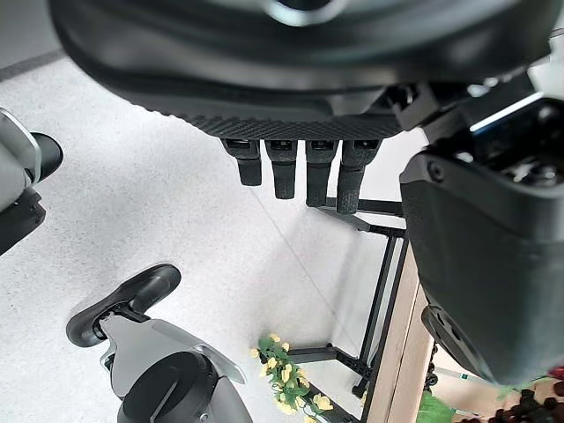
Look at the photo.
does the point at (248, 241) sit closer to the lens than the point at (128, 264) does
Write 1 for yes and 0 for no.
=> 0
Let me know the depth of the point at (301, 392). I need it in centimetres.
=> It's roughly 55.7cm from the lens.
The point at (218, 285) to the point at (64, 194), how far in centimetres?
=> About 33.2cm apart.
How far does the point at (267, 371) lie from the point of view of this shot in centimetres?
=> Roughly 63.3cm from the viewpoint.
What's the camera's distance to the point at (218, 285) in centimetres?
=> About 61.7cm.
